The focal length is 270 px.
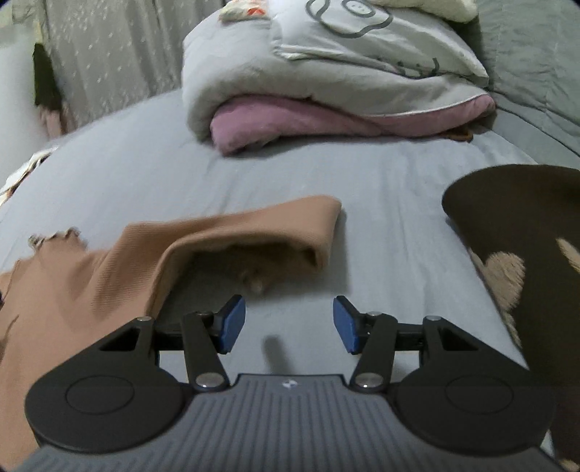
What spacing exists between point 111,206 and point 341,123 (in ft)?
1.246

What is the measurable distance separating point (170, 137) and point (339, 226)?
49.3 cm

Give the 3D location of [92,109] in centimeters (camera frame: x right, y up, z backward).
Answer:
(-183.0, 117.2, -178.3)

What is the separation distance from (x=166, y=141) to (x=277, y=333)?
0.519 metres

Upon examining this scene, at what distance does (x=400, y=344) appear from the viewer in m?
0.082

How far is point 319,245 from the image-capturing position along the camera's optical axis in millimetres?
186

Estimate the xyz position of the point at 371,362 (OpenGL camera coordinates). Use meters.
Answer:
(0.021, -0.032, -0.063)

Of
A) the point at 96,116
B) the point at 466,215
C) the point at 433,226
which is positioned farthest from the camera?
the point at 96,116

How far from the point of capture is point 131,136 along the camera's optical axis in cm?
64.6

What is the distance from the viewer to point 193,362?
0.062 metres

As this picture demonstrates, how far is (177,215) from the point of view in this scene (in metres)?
0.310

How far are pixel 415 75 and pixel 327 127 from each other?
0.571ft

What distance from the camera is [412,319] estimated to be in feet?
0.564

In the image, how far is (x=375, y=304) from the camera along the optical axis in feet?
0.613

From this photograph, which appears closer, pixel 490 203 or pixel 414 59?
pixel 490 203

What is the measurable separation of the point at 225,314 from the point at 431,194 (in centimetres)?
25.8

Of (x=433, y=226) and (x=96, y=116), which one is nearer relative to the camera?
(x=433, y=226)

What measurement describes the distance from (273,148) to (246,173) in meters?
0.073

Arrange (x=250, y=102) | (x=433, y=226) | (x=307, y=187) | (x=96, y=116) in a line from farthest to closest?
(x=96, y=116) → (x=250, y=102) → (x=307, y=187) → (x=433, y=226)

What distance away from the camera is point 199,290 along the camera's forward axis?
22.0cm

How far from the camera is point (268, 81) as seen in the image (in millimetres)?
339

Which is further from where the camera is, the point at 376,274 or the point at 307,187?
the point at 307,187

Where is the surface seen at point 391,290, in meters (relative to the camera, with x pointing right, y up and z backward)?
(0.076, -0.040, -0.193)
